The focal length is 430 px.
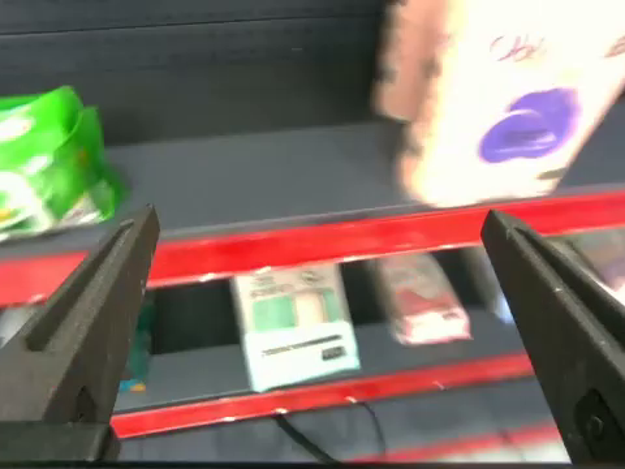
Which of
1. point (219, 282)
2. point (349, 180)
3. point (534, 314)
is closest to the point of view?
point (534, 314)

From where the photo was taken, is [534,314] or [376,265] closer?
[534,314]

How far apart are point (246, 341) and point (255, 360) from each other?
3.1cm

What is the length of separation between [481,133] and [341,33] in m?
0.288

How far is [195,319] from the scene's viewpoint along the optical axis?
736mm

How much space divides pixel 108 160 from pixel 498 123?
14.04 inches

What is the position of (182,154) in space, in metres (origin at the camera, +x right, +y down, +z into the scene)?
(-0.132, -0.082, 0.433)

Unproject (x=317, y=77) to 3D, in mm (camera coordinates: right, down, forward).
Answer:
(6, -193, 533)

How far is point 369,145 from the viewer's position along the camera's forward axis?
457mm

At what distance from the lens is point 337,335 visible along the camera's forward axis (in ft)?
2.246

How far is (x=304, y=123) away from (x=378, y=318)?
41.7cm

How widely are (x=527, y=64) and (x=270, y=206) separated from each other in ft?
0.734

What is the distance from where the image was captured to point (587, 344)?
86 mm

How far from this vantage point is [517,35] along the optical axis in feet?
0.902

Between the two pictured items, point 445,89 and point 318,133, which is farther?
point 318,133

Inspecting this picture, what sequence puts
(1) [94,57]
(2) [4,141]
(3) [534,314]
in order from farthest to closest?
1. (1) [94,57]
2. (2) [4,141]
3. (3) [534,314]

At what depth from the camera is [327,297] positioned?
692mm

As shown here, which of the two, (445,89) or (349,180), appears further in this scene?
(349,180)

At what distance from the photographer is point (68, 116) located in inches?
12.03

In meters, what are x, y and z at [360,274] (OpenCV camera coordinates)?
(0.090, 0.075, 0.814)

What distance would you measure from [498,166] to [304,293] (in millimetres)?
395

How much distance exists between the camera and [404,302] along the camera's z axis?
0.748 meters

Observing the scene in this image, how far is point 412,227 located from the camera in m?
0.397
